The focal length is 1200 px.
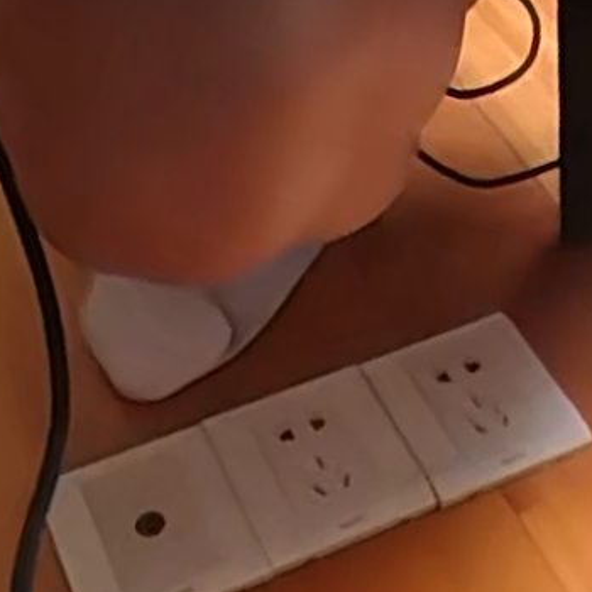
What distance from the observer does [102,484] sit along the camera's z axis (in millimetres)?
574

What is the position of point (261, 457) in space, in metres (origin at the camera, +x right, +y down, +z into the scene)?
(-0.017, 0.079, 0.584)

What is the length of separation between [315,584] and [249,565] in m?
0.03

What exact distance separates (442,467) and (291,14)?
33.7cm

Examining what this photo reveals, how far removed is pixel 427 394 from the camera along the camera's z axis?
1.993ft

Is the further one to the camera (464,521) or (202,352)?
(202,352)

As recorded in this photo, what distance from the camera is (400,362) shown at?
0.62m

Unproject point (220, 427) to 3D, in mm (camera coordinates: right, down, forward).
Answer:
(-37, 65, 596)

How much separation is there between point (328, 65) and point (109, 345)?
0.36 meters

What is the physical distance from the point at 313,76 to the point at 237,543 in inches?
12.26

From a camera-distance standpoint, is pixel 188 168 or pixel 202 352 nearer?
pixel 188 168

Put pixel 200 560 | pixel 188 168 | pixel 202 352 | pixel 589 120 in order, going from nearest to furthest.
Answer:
pixel 188 168
pixel 589 120
pixel 200 560
pixel 202 352

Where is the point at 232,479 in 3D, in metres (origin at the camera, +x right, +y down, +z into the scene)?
(-0.031, 0.088, 0.575)

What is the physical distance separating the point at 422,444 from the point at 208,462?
0.344 feet

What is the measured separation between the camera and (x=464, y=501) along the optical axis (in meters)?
0.57

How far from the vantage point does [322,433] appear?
591 millimetres

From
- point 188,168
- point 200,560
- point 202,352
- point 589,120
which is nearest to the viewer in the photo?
point 188,168

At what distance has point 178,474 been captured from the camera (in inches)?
22.70

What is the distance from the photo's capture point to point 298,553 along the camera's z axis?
1.808 feet

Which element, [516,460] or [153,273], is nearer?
[153,273]

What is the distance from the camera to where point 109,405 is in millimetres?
619

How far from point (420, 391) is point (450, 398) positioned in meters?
0.02

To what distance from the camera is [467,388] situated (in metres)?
0.61
